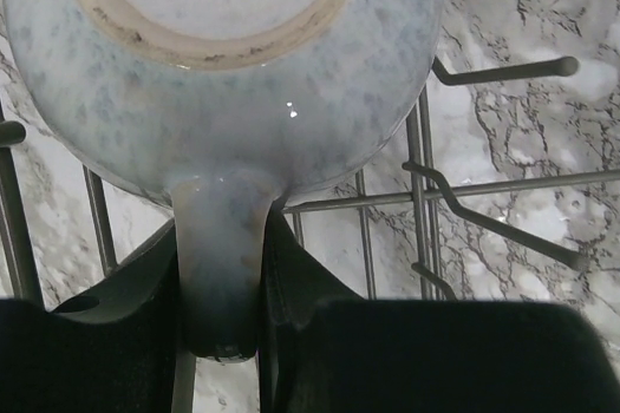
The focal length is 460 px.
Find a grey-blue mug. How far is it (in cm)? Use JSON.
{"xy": [227, 24], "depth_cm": 9.2}
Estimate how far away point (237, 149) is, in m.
0.097
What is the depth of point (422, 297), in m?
0.232
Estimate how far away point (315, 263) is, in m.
0.095
